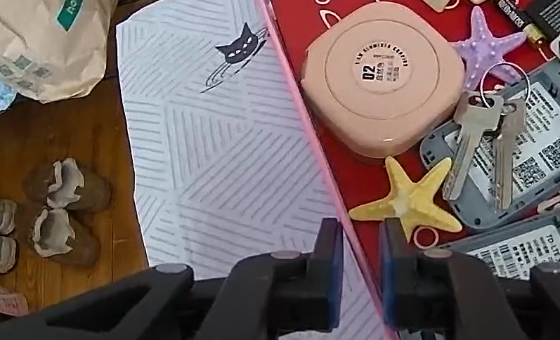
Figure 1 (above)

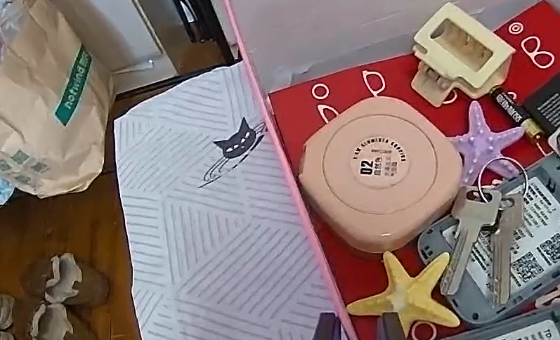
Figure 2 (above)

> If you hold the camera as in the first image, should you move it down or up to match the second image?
up
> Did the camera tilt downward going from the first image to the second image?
no
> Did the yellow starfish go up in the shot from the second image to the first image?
yes
